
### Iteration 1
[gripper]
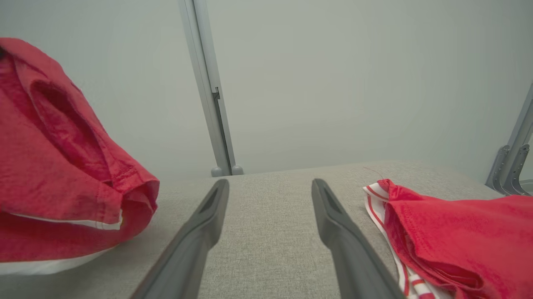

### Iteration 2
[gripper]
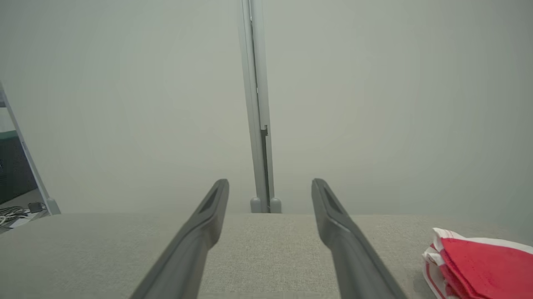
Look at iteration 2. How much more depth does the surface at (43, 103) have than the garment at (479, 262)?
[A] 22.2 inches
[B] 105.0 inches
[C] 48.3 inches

A

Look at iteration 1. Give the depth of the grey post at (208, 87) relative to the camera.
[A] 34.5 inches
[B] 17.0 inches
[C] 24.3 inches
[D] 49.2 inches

C

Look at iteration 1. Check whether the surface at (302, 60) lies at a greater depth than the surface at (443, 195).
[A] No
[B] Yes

B

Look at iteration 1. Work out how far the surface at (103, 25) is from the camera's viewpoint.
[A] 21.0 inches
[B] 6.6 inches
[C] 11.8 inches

A

